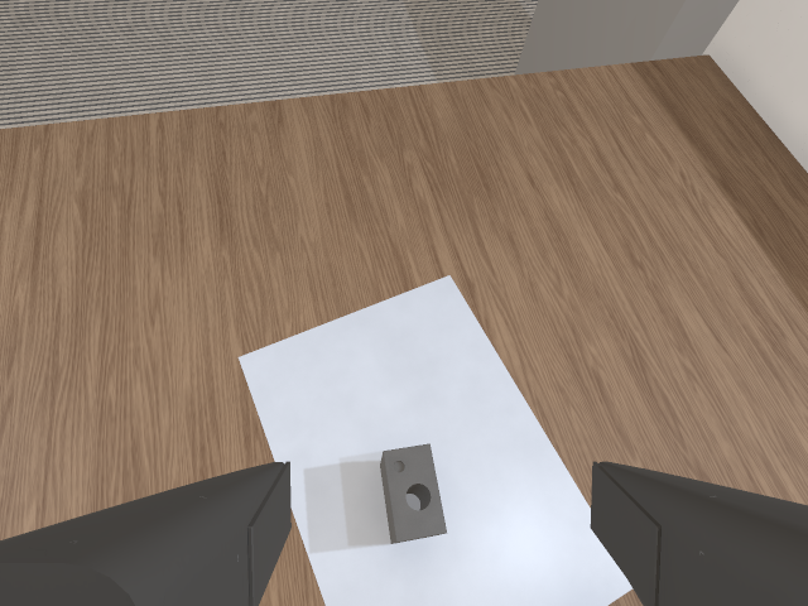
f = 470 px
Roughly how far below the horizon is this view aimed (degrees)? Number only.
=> 62
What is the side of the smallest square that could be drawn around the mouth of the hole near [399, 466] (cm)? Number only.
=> 1
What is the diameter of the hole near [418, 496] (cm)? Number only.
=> 2
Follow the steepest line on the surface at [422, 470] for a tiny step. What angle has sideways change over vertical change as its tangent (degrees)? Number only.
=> 90
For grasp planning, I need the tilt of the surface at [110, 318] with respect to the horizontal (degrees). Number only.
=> 0
